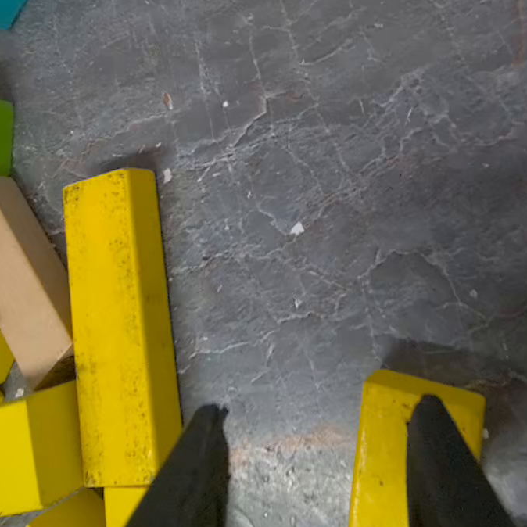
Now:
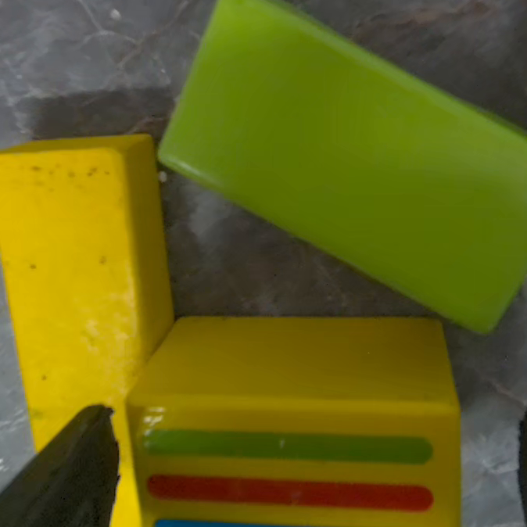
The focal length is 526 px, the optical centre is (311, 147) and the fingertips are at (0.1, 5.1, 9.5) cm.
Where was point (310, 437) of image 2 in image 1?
out of view
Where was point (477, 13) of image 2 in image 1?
out of view
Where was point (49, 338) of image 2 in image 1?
out of view
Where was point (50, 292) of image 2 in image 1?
[388, 510]
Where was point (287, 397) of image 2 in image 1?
out of view
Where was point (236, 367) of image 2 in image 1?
out of view
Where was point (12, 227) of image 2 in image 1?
[372, 444]
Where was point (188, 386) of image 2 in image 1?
out of view
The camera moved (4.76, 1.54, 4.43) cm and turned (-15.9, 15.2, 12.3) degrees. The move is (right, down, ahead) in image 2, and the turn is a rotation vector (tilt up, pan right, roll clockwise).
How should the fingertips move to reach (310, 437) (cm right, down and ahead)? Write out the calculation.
Same point in image 1: out of view, so can't triangulate
Estimated depth ≈ 8.5 cm
Right of the camera ≈ 0.0 cm
Down from the camera ≈ 4.4 cm
From the fingertips = (right, down, depth) − fingertips = (0.0, 4.4, 8.5) − (0.1, 5.1, 9.5) = (-0.1, -0.7, -1.0) cm
Would closing now pinch that exact spot? maybe
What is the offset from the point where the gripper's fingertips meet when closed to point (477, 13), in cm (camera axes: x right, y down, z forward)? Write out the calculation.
Same point in image 1: out of view, so can't triangulate
Estimated depth ≈ 10.1 cm
Right of the camera ≈ 3.2 cm
Down from the camera ≈ -2.4 cm
From the fingertips = (right, down, depth) − fingertips = (3.2, -2.4, 10.1) − (0.1, 5.1, 9.5) = (3.1, -7.5, 0.6) cm
Would closing now pinch that exact spot? no
